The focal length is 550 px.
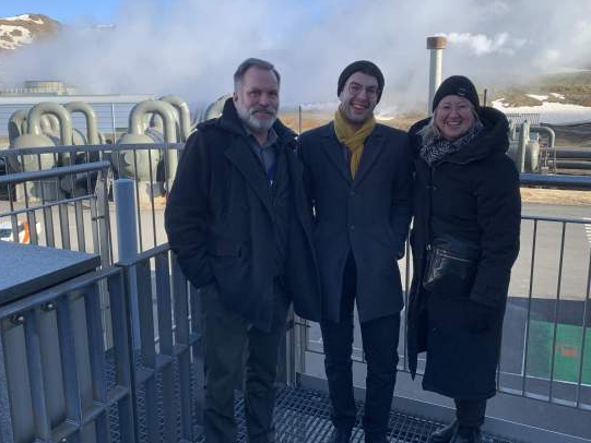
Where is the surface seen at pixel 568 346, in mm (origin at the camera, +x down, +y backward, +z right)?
(1270, -5708, 2778)

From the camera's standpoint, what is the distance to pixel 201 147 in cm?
213

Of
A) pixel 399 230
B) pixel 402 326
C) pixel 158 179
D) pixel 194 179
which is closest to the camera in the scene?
pixel 194 179

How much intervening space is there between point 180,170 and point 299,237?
0.59m

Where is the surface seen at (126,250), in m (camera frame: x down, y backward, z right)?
(0.11, -2.18, -0.67)

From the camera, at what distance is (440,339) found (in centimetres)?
248

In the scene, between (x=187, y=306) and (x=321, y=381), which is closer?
(x=187, y=306)

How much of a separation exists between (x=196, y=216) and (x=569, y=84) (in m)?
81.1

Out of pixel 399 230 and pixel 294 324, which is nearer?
pixel 399 230

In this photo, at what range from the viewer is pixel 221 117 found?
7.30ft

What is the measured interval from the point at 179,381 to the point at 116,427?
0.51 m

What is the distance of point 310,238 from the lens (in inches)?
94.1

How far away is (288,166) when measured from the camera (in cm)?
235

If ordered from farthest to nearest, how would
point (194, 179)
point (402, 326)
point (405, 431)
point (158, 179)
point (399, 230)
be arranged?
1. point (158, 179)
2. point (402, 326)
3. point (405, 431)
4. point (399, 230)
5. point (194, 179)

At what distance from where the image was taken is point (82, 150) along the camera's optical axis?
4890 millimetres

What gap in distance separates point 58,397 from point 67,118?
48.3 feet

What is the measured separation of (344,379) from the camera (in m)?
2.68

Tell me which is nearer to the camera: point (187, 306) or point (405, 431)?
point (187, 306)

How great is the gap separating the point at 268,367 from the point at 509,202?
1262 mm

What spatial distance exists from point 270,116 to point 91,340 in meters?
1.09

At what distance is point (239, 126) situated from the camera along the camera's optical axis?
220 cm

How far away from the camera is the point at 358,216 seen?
2428mm

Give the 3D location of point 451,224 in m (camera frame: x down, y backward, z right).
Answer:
(0.01, -2.33, 0.66)
